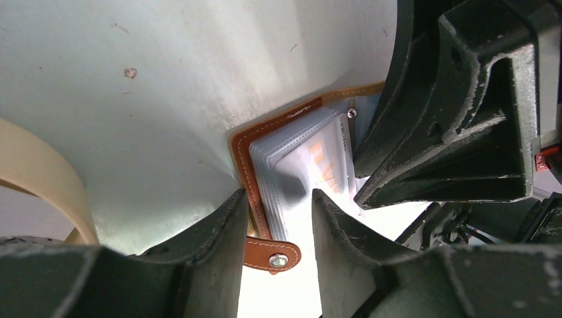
Need the left-right offset of the brown leather at (258,254) wrt the fingertips.
Left by 1.1 centimetres.
